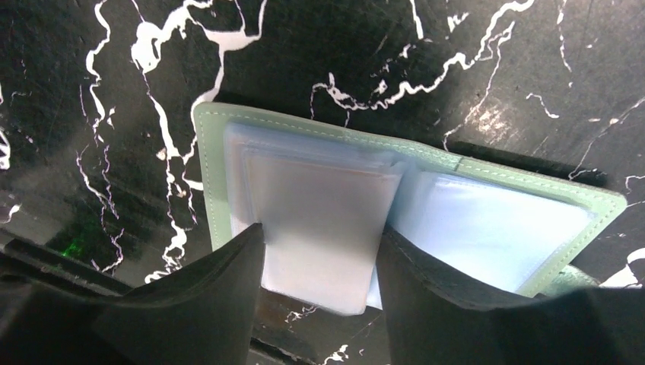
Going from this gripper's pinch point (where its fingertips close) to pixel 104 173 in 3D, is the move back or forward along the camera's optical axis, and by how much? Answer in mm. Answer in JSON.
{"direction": "forward", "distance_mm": 22}

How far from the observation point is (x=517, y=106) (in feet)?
0.353

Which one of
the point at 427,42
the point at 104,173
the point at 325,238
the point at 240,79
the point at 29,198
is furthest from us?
the point at 29,198

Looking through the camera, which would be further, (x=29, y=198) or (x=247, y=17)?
(x=29, y=198)

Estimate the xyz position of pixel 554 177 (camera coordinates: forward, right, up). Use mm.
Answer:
(120, 85, 3)

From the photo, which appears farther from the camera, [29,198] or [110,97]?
[29,198]

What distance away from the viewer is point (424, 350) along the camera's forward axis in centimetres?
7.5

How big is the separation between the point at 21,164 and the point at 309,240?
169mm

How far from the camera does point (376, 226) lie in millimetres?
138

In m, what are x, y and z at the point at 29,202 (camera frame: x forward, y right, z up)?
(0.203, -0.183, -0.010)

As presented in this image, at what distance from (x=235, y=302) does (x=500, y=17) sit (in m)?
0.113

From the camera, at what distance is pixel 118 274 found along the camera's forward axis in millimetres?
235

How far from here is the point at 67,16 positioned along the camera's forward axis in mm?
123

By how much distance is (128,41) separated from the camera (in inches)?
4.85

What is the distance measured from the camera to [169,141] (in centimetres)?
14.9

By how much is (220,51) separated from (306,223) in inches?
3.00

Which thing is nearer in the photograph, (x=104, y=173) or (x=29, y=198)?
(x=104, y=173)

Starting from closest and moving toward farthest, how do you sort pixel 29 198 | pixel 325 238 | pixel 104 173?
pixel 325 238
pixel 104 173
pixel 29 198

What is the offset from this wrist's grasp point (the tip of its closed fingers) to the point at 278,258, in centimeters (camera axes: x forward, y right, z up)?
(1.1, -2.0, -1.6)

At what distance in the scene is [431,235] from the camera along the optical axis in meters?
0.143

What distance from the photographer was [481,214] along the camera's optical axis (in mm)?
131

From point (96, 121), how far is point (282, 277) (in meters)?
0.115

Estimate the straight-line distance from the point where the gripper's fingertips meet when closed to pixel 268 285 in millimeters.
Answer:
50

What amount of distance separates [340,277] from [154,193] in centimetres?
10.6

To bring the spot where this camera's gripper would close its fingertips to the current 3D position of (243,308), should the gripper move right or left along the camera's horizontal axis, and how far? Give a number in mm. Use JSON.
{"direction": "left", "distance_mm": 24}

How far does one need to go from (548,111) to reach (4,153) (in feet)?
0.849

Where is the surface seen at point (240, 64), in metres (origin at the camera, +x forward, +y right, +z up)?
(0.119, -0.030, 0.044)
